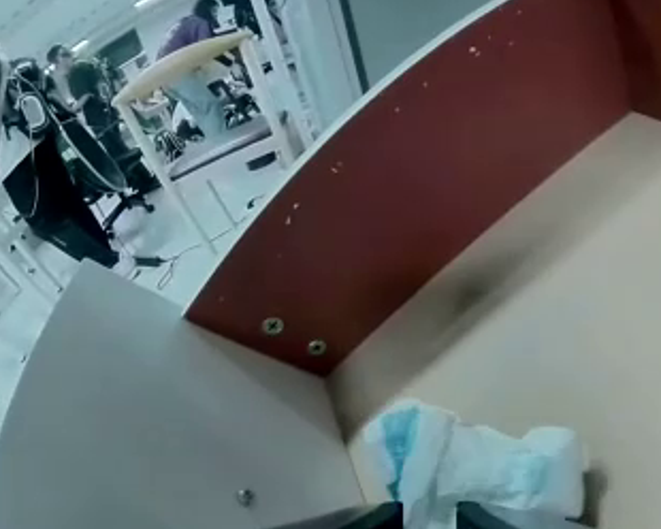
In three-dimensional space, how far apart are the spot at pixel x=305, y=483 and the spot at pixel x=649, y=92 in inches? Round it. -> 11
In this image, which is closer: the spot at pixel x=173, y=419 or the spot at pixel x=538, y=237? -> spot at pixel x=173, y=419
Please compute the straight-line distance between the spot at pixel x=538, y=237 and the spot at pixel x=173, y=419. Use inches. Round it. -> 8
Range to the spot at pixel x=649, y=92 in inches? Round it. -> 5
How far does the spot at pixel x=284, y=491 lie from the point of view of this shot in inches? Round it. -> 5
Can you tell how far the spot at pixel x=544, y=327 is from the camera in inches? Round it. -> 5
